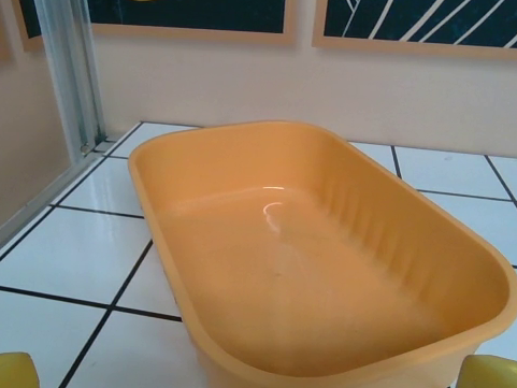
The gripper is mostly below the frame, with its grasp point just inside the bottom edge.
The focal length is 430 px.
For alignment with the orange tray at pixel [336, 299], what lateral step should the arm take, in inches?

To be in line with the orange tray at pixel [336, 299], the fingertips should slide 2.3 in to the right.

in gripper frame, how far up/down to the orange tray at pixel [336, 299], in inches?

In the gripper frame, the vertical correction needed to align with the orange tray at pixel [336, 299] is 3.7 in down.

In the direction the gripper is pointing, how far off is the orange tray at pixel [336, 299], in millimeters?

The forward offset of the orange tray at pixel [336, 299] from the gripper's fingertips along the tool axis is 153 mm.

